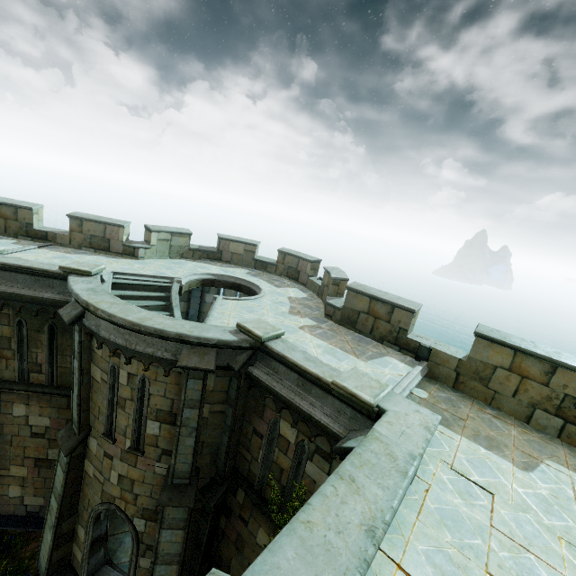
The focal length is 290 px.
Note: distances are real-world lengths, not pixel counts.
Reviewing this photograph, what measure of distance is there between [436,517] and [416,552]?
748mm

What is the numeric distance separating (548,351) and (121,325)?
417 inches

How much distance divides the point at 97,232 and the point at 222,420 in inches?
392

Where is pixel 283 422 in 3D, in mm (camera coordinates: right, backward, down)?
(-129, -7520, 3513)

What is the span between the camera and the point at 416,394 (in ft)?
24.3

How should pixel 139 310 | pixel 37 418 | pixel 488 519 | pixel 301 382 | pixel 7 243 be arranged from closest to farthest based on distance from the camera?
1. pixel 488 519
2. pixel 301 382
3. pixel 139 310
4. pixel 37 418
5. pixel 7 243

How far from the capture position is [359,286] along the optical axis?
392 inches

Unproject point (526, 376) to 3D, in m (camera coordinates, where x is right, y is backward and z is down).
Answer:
(5.89, -7.12, 2.19)

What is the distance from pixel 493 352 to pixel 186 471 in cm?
901

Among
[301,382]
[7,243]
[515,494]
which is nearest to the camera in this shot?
[515,494]

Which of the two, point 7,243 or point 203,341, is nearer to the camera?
point 203,341

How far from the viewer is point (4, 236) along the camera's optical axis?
12305 mm

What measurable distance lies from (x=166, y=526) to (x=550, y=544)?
8.93m

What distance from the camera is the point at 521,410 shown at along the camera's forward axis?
722 cm

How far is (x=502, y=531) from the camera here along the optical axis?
420cm

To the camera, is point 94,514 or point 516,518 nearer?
point 516,518

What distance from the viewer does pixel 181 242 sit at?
1474cm

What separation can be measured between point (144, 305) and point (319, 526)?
9270 mm

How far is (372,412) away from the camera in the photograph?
5.66 metres

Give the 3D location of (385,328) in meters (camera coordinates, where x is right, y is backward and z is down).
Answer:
(3.13, -9.24, 1.29)

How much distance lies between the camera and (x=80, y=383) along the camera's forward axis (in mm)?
8641

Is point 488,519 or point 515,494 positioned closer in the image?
point 488,519

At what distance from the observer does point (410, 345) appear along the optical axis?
879 centimetres
